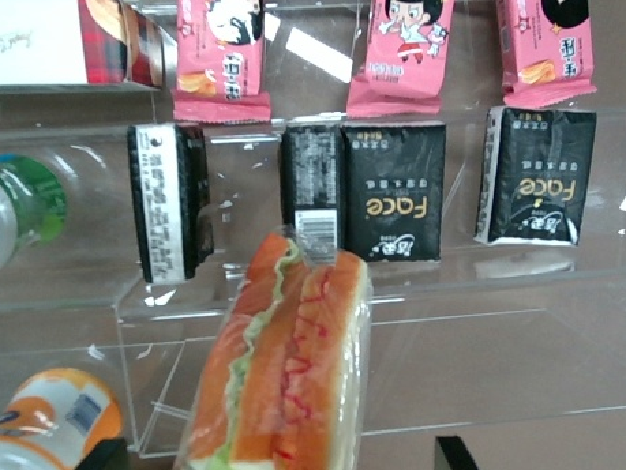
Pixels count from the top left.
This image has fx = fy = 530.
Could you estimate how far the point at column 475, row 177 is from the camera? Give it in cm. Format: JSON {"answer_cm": 31.8}
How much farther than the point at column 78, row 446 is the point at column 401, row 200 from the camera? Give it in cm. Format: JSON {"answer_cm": 7.0}
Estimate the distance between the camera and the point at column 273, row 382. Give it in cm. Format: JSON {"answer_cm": 17.2}
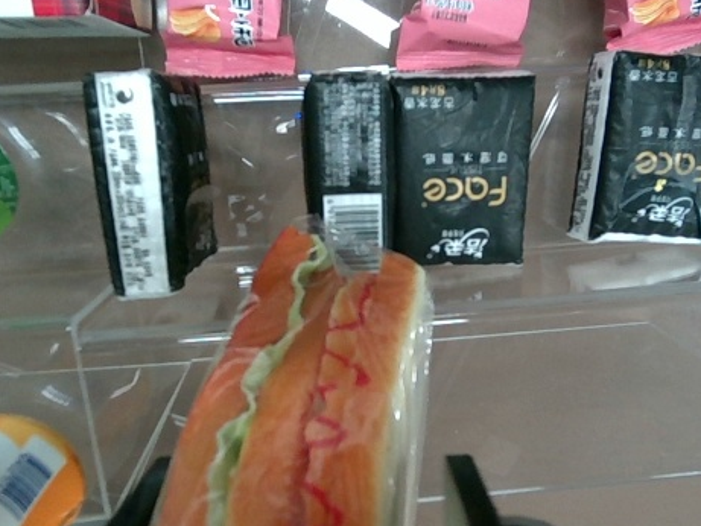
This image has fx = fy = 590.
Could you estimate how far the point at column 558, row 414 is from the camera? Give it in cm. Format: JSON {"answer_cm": 37.1}
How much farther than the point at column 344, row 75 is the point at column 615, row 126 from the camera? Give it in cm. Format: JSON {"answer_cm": 3.4}
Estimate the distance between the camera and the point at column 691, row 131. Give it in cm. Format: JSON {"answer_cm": 22.0}
